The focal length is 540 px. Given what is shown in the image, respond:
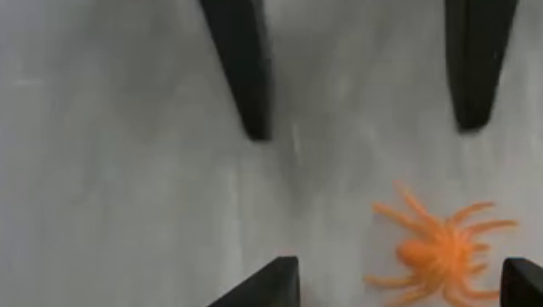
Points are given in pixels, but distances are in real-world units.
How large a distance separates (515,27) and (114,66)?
106 millimetres

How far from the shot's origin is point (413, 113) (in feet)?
0.436

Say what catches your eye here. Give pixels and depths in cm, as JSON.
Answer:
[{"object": "orange spider", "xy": [439, 254], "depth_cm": 11.5}]

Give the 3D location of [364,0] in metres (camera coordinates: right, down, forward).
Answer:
(0.026, -0.042, 0.151)

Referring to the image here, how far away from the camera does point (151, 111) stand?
5.67 inches

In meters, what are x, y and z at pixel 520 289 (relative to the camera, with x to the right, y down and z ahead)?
(0.044, 0.024, 0.089)

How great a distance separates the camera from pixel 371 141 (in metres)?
0.131

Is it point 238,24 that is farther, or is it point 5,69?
point 5,69

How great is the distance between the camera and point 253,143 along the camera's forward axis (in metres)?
0.135

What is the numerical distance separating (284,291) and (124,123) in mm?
73

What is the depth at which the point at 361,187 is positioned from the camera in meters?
0.126

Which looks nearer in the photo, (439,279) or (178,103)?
(439,279)

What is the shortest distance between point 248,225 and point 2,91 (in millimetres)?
75

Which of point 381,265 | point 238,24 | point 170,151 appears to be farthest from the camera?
point 170,151

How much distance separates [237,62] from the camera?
0.315ft

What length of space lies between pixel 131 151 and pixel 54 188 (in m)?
0.019

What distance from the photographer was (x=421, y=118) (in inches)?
5.19

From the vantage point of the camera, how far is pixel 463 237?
0.381 ft
